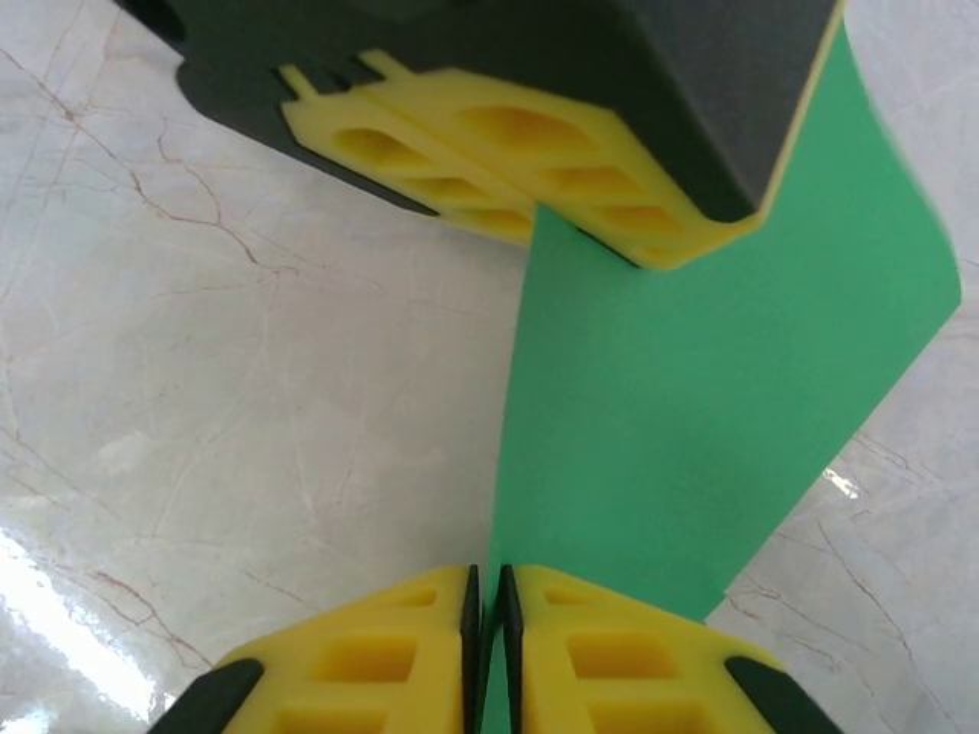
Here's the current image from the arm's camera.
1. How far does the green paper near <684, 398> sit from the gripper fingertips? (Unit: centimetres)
About 5.6 centimeters
